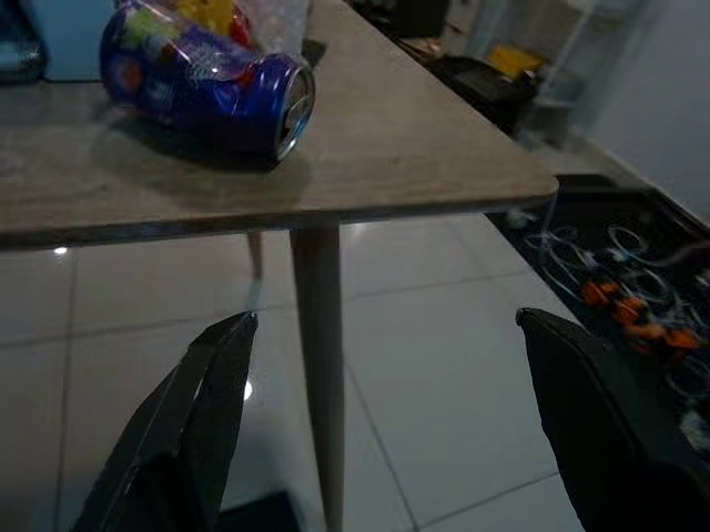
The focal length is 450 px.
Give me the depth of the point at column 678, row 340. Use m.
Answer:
The camera is 1.242 m from the point at column 678, row 340.
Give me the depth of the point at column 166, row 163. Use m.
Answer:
The camera is 0.212 m from the point at column 166, row 163.
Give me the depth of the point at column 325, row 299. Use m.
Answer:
The camera is 0.408 m from the point at column 325, row 299.
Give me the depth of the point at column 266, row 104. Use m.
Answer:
The camera is 0.200 m from the point at column 266, row 104.
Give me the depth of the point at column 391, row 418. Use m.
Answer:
The camera is 0.921 m from the point at column 391, row 418.
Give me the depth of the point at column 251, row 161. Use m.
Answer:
The camera is 0.228 m from the point at column 251, row 161.
